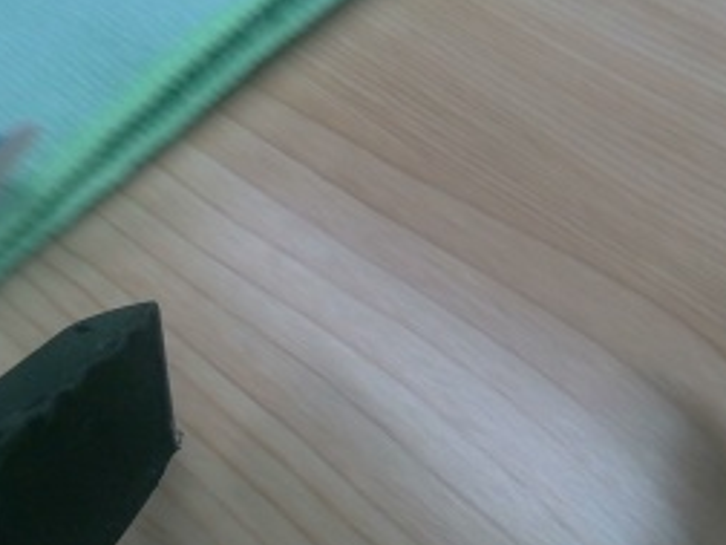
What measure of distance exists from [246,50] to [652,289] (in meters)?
0.106

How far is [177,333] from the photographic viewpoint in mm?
124

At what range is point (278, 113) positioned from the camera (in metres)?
0.149

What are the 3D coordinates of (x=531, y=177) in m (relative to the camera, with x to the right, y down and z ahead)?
(0.037, -0.021, 0.134)

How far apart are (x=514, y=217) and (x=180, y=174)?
0.074m

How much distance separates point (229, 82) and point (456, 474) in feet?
0.335

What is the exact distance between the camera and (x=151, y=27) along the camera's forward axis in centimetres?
16.3

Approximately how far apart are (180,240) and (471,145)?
6.6 centimetres

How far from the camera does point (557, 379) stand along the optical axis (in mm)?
112

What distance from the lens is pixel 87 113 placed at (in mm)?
150

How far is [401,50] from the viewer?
15.6cm

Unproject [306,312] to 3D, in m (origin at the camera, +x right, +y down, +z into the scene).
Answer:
(-0.011, 0.008, 0.123)

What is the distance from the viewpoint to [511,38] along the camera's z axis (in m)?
0.154

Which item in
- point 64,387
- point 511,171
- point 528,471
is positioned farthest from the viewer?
point 511,171

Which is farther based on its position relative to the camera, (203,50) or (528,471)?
(203,50)

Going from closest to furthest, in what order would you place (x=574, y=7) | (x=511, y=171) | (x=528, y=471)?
(x=528, y=471)
(x=511, y=171)
(x=574, y=7)

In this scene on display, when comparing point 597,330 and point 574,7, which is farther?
point 574,7

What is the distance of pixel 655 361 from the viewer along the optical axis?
111mm

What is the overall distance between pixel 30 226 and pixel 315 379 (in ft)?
0.225

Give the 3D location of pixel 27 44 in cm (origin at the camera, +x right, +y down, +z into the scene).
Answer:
(-8.3, -5.7, 16.3)

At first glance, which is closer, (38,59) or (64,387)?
(64,387)

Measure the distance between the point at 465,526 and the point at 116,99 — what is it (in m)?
0.115

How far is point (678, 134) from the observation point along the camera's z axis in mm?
135
